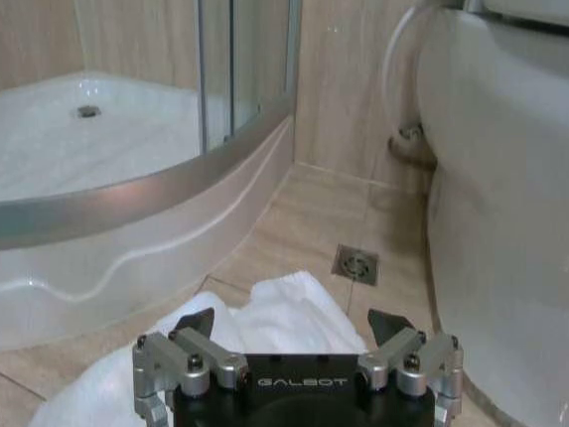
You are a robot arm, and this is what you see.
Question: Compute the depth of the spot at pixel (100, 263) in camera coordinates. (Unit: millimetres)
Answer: 514 millimetres

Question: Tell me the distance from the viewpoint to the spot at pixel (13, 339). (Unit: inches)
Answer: 18.8 inches

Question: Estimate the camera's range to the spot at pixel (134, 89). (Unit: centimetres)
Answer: 109.2 centimetres

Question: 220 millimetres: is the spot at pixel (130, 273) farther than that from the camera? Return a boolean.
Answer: true

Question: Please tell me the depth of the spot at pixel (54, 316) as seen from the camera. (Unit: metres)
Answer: 0.489 metres

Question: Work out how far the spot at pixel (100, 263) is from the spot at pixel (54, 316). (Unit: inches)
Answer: 3.5 inches

